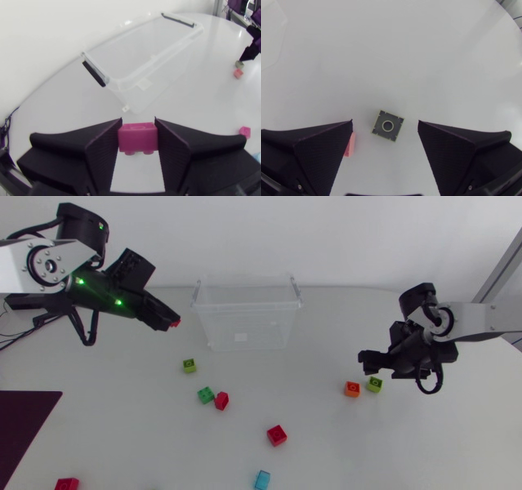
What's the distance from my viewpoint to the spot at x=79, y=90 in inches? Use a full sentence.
The distance from the camera to the spot at x=79, y=90 is 16.8 inches.
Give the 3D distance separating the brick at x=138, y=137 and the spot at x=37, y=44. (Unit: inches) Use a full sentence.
The brick at x=138, y=137 and the spot at x=37, y=44 sit about 21.4 inches from each other.
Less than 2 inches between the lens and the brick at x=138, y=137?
No
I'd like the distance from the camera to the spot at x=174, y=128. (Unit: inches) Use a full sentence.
The depth of the spot at x=174, y=128 is 2.7 inches.
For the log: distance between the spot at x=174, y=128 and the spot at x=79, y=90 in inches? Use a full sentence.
From the spot at x=174, y=128 to the spot at x=79, y=90 it is 16.6 inches.
